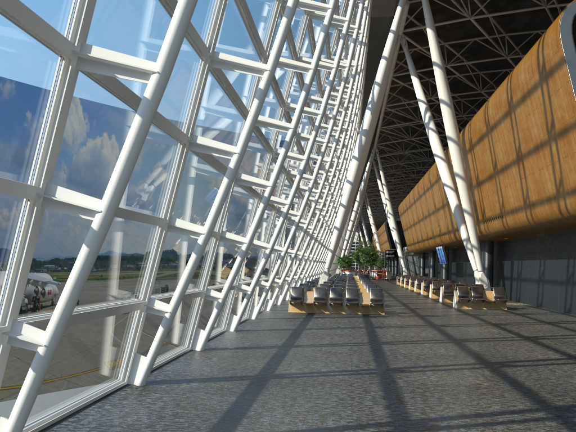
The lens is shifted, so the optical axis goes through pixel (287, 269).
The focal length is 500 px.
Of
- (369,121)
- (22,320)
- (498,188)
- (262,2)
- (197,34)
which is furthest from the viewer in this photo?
(369,121)

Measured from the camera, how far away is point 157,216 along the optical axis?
250 inches

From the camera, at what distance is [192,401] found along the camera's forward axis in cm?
588

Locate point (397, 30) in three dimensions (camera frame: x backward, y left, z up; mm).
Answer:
(-21828, -4816, 10553)

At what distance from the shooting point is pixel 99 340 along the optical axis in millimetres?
5709

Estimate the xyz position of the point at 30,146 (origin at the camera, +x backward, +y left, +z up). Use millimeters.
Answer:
(-3705, 1927, 921)

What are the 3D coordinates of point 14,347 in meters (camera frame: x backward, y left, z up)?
(-4.18, 2.31, -0.65)

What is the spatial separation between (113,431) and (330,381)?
318 centimetres

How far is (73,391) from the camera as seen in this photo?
5411 millimetres

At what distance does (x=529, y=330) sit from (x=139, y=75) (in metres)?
12.3

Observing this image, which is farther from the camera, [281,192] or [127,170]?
[281,192]

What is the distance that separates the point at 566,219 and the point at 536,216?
1743 millimetres

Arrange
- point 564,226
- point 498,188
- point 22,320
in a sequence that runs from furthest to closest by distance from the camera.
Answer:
point 498,188 > point 564,226 > point 22,320

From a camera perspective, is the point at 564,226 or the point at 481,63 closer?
the point at 564,226

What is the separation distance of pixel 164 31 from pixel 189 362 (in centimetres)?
500

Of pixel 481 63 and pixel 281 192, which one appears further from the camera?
pixel 481 63

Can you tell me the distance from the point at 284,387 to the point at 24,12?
16.3 feet

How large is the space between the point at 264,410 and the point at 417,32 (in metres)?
33.2

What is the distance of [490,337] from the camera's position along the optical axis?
11659 millimetres

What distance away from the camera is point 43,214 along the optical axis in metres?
3.95

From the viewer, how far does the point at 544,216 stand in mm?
15962

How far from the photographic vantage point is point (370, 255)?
5595 centimetres

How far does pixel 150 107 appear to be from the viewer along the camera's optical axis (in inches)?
147
